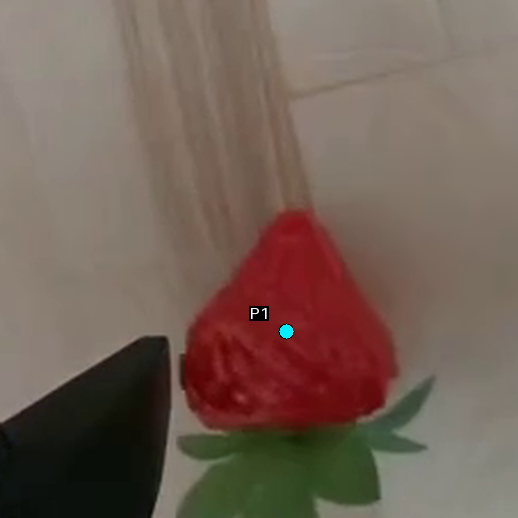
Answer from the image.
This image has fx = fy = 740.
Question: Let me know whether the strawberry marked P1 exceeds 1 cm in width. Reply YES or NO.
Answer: YES

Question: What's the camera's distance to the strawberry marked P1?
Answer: approx. 10.2 cm

